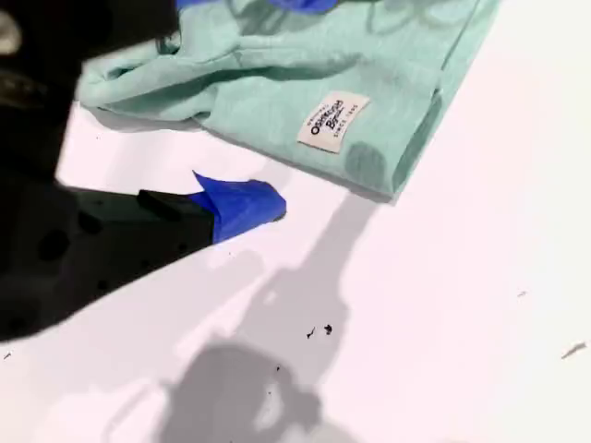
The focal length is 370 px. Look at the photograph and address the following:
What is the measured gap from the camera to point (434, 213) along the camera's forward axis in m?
0.11

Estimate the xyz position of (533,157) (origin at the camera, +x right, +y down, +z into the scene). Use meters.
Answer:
(0.067, -0.020, 0.102)

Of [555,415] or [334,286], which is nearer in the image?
[555,415]

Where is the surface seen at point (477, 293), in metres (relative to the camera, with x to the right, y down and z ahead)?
(0.049, 0.018, 0.098)

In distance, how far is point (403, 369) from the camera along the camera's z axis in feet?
0.34

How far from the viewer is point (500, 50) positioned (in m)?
0.11

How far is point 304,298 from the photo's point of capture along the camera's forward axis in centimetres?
12.2

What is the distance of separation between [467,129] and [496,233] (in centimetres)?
3.4

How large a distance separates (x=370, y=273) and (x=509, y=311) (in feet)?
0.13

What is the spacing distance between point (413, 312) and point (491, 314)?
0.80 inches

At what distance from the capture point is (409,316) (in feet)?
0.34

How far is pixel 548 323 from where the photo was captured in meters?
0.09

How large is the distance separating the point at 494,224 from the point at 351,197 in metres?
0.04

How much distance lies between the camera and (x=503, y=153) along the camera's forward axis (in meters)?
0.11

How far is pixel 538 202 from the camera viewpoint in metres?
0.10

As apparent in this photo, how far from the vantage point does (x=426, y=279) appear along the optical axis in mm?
105

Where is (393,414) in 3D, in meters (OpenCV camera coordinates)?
(0.026, 0.052, 0.100)

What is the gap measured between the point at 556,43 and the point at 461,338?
90 mm

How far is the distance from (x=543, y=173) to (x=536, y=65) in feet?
0.11

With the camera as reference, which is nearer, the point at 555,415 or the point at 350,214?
the point at 555,415
